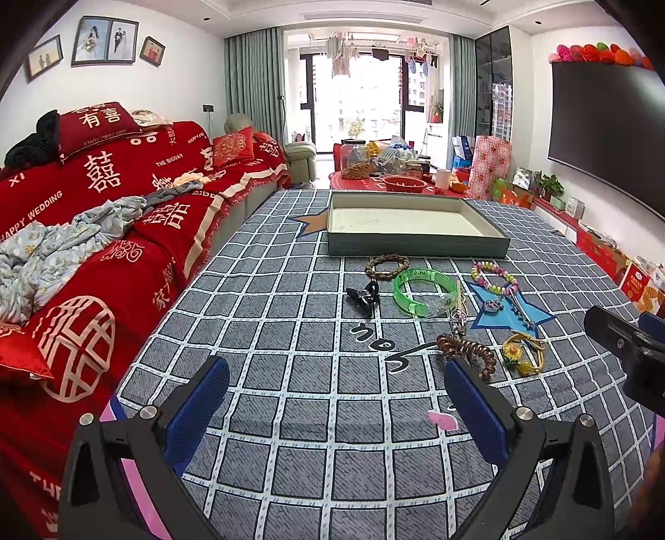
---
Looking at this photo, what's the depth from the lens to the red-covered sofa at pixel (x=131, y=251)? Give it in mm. 656
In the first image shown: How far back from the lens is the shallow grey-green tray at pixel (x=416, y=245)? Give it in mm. 347
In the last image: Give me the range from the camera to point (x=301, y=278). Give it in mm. 317
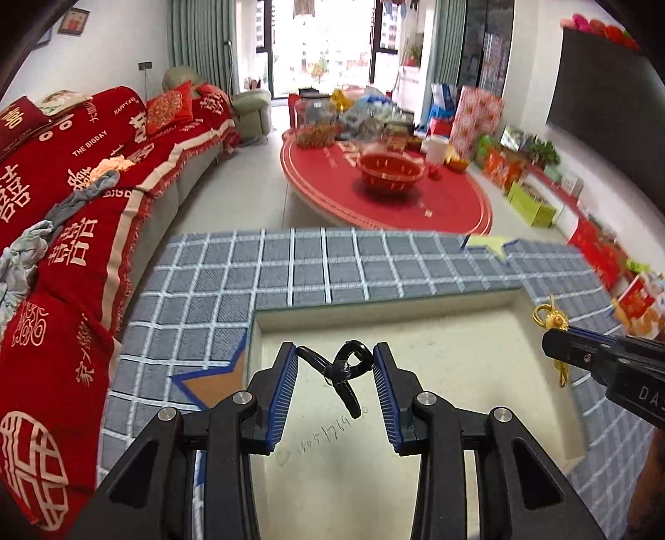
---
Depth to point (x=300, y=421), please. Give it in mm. 178
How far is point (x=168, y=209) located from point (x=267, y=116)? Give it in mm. 1458
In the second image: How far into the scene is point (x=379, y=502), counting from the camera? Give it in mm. 135
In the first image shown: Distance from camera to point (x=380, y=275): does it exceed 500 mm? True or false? false
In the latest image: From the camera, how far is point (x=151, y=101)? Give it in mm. 1174
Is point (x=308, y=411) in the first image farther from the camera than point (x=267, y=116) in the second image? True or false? false
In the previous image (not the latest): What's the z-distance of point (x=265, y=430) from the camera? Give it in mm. 158
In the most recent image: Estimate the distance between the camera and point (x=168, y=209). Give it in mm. 974
